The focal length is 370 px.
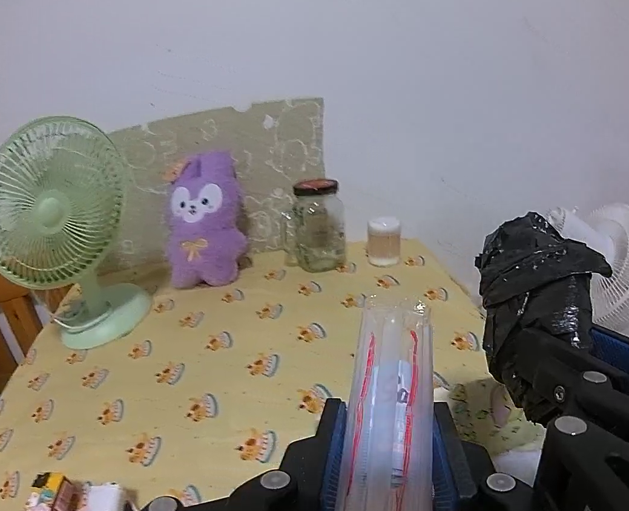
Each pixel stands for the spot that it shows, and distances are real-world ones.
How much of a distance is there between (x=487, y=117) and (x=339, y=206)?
1.182 feet

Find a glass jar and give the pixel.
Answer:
(319,227)

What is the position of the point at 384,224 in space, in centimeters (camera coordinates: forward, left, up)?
(59.8, -11.2, 5.1)

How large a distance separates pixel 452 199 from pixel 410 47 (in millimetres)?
317

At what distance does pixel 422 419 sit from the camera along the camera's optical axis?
0.317ft

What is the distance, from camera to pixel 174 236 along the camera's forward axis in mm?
592

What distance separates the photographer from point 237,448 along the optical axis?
0.978ft

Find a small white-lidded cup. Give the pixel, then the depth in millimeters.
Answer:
(384,242), 600 millimeters

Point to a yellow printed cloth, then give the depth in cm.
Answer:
(195, 351), 44.1 cm

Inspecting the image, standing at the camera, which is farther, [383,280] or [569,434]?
[383,280]

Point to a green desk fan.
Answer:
(53, 230)

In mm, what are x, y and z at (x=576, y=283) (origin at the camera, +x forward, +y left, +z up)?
(116, -98, -7)

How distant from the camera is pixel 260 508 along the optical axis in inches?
2.52

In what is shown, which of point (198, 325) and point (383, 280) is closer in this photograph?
point (198, 325)

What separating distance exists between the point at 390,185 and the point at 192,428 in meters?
0.540

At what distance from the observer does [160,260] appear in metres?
0.698

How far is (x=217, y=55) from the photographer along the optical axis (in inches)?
22.49

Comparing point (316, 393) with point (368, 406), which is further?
point (316, 393)

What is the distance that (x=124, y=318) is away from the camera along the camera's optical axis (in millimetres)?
513

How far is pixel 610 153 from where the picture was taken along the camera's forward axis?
0.677 meters

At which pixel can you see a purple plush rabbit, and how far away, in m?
(204, 221), 0.579 m

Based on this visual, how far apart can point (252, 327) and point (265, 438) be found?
7.38 inches
